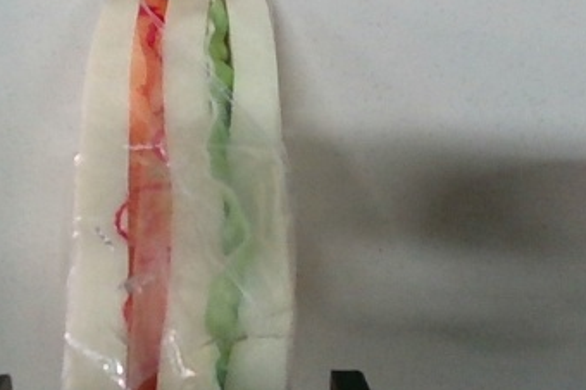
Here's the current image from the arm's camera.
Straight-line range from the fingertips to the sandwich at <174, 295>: 0.04 m.
